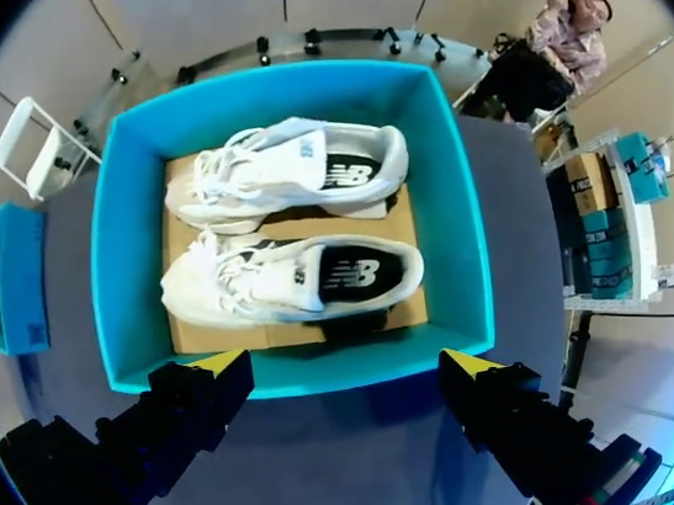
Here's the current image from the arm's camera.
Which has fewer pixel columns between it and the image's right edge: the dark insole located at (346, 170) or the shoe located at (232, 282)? the dark insole
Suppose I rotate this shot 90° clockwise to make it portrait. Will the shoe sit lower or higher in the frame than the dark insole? higher
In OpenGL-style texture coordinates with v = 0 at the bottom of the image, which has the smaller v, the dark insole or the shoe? the shoe
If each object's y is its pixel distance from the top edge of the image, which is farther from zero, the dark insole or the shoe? the shoe
